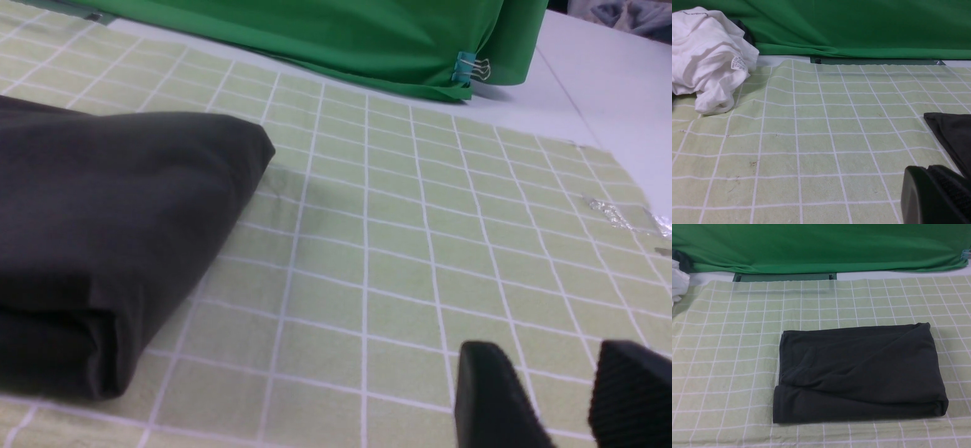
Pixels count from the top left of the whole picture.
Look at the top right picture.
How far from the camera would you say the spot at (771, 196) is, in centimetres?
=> Roughly 28.7 cm.
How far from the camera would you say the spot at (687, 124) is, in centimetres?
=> Roughly 34.0 cm.
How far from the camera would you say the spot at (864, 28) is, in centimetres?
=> Roughly 58.0 cm.
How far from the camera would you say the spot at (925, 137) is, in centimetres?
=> Roughly 39.8 cm.
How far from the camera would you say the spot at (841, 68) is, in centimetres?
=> Roughly 57.9 cm.
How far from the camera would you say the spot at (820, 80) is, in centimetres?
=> Roughly 52.8 cm.
